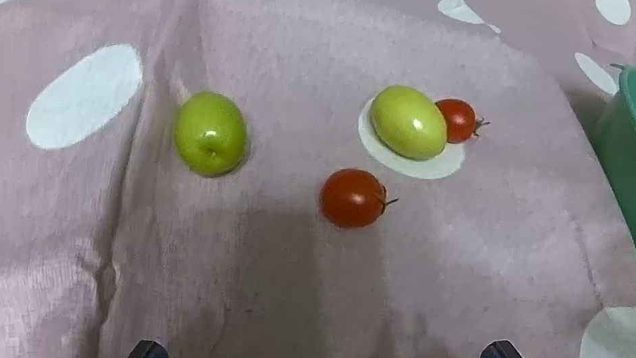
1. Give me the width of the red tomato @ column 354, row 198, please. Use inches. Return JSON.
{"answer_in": 1.2}
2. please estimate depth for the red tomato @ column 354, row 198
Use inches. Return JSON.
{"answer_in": 7.3}
